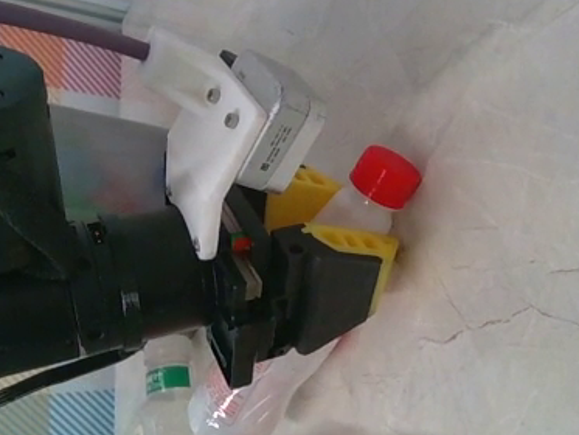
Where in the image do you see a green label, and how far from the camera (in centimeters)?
[166,378], 50.8 centimeters

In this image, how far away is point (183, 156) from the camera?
9.44 inches

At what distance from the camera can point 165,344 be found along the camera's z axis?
1.719 feet

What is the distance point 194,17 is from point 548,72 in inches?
18.12

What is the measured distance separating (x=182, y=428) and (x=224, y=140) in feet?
1.11

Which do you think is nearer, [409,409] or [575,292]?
[575,292]

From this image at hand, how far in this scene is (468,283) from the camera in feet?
0.86

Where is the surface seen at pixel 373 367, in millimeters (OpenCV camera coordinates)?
(44, 79, 318)

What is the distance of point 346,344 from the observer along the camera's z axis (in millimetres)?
342

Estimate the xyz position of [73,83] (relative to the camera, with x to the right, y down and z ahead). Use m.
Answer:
(-0.320, -0.199, 0.931)

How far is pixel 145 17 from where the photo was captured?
801mm

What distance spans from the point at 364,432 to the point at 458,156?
0.15 m

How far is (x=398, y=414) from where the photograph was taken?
0.30 m

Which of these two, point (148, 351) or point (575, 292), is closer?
point (575, 292)

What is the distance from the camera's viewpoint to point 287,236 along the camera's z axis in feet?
0.84

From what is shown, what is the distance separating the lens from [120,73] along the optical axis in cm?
96.1

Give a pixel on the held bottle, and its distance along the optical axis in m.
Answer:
(260, 401), 0.339 m

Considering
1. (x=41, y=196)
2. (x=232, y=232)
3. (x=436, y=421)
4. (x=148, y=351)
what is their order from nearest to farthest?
(x=41, y=196), (x=232, y=232), (x=436, y=421), (x=148, y=351)

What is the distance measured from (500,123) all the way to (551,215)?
1.89 inches
